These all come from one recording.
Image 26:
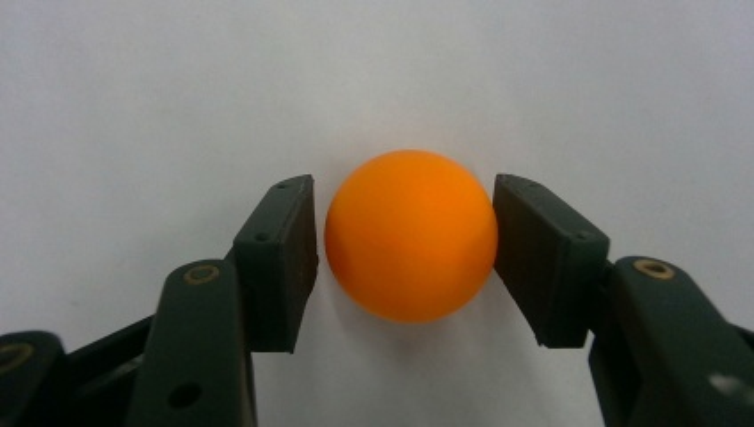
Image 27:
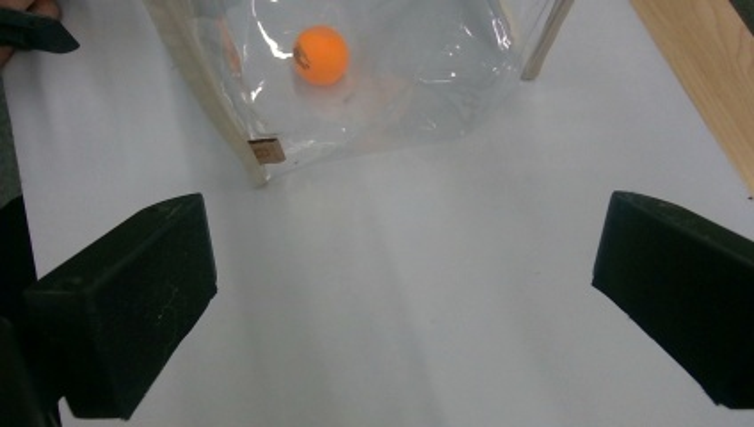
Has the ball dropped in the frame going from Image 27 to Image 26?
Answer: Yes.
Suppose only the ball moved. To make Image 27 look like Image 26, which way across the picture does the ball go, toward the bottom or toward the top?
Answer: Toward the bottom.
